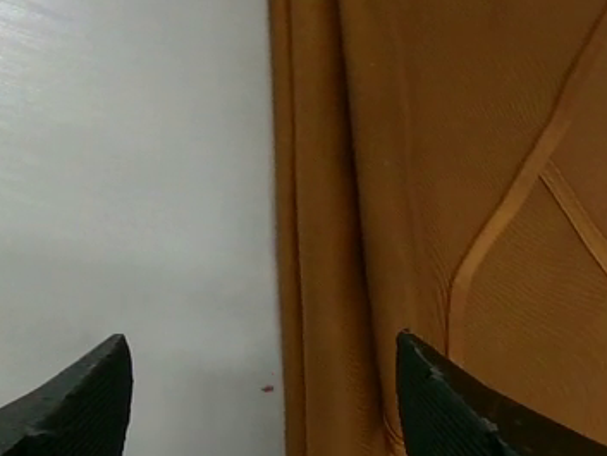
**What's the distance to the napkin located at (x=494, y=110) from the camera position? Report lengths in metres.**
Around 0.214 m.

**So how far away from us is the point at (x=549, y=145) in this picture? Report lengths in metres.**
The camera is 0.228 m from the point at (x=549, y=145).

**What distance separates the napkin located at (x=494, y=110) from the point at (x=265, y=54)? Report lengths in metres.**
Roughly 0.078 m in a straight line.

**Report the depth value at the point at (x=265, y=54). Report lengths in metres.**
It's about 0.180 m away.

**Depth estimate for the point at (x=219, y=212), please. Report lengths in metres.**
About 0.180 m from the camera.

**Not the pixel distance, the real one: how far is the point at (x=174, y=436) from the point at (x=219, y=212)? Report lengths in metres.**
They're about 0.063 m apart.

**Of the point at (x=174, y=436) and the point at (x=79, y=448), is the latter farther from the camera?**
No

